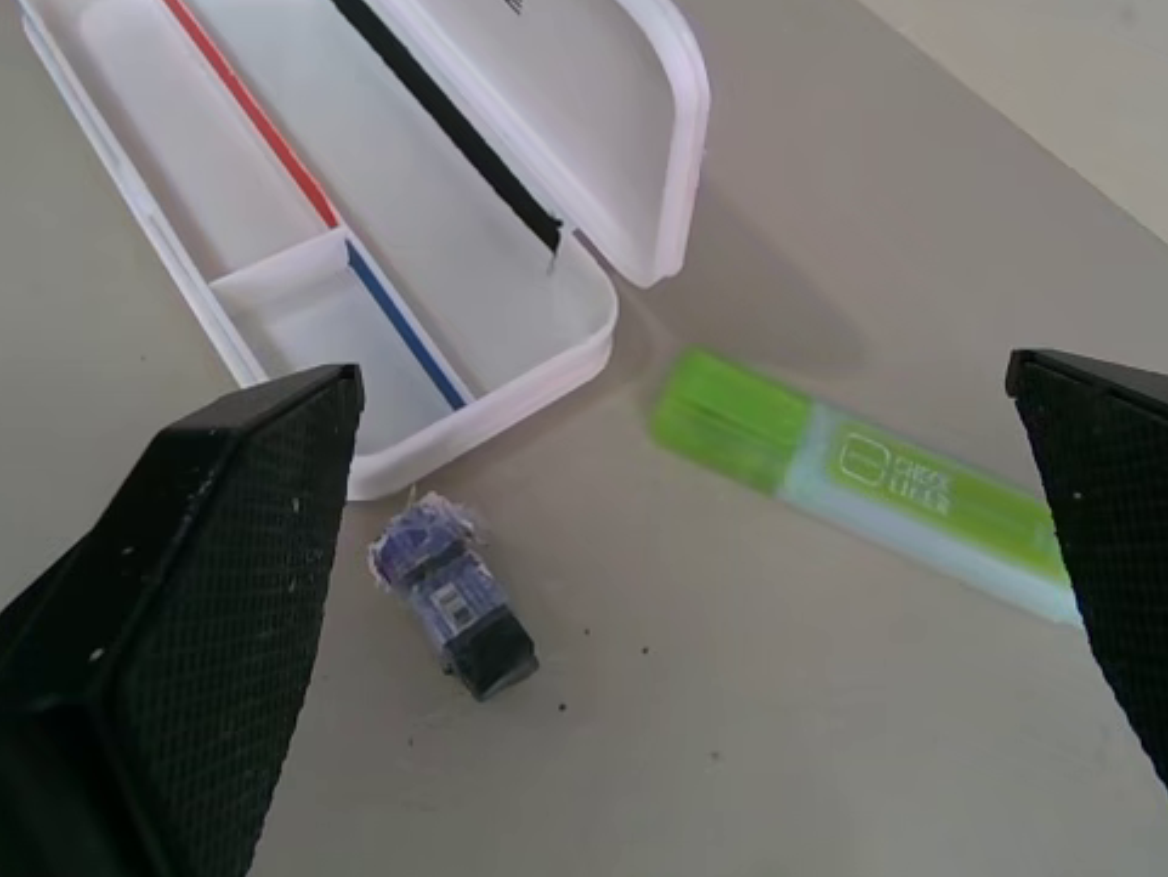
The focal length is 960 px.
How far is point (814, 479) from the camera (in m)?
0.210
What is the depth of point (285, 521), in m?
0.079
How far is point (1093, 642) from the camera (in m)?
0.086
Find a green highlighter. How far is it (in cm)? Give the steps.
Position in the image: (870, 482)
Edges: (857, 533), (900, 438)
Span in pixels = sqrt((900 - 857)^2 + (533 - 438)^2) = 104 px
Real span: about 2.4 cm
Distance = focal length * real span / span in pixels = 960 * 2.4 / 104 = 22.2 cm
